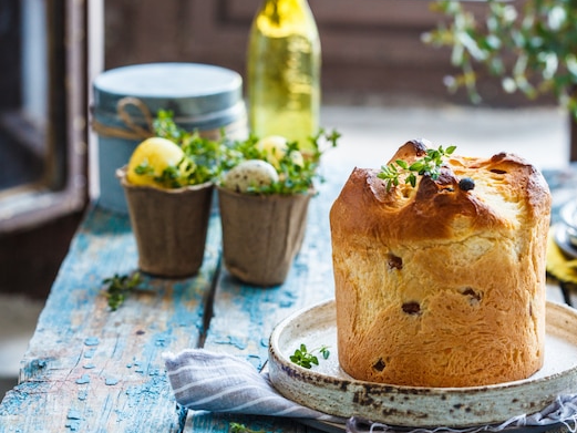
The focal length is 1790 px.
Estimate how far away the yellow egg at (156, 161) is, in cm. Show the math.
Edges: (169, 139), (136, 185)
Real size ≈ 3.6 cm
Size in pixels = √((169 - 136)² + (185 - 139)²) = 57 px
Depth = focal length × real size / size in pixels = 1790 × 3.6 / 57 = 113.1 cm
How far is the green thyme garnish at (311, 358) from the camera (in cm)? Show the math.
Edges: (290, 355), (328, 358)
Real size ≈ 2.1 cm
Size in pixels = √((328 - 290)² + (358 - 355)²) = 38 px
Depth = focal length × real size / size in pixels = 1790 × 2.1 / 38 = 98.9 cm
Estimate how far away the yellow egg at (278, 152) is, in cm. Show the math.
Edges: (268, 136), (302, 166)
Real size ≈ 2.9 cm
Size in pixels = √((302 - 268)² + (166 - 136)²) = 45 px
Depth = focal length × real size / size in pixels = 1790 × 2.9 / 45 = 115.4 cm
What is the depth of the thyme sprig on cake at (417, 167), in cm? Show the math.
Edges: (377, 176), (456, 148)
Real size ≈ 4.4 cm
Size in pixels = √((456 - 377)² + (176 - 148)²) = 84 px
Depth = focal length × real size / size in pixels = 1790 × 4.4 / 84 = 93.8 cm
